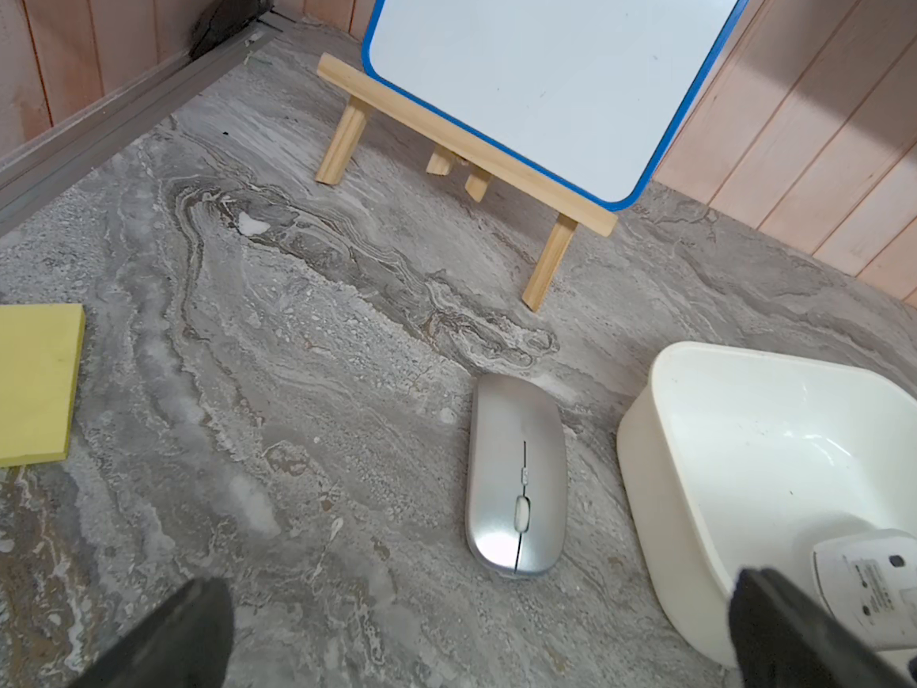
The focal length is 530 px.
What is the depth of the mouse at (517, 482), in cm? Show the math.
Physical span ≈ 10.1 cm
Edge pixels: (514, 575), (522, 380)
Span in pixels = sqrt((522 - 514)^2 + (575 - 380)^2) = 195 px
Distance from the camera = focal length * physical span / span in pixels = 530 * 10.1 / 195 = 27.5 cm
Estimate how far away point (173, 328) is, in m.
0.289
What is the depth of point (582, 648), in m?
0.258
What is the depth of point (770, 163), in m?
0.576
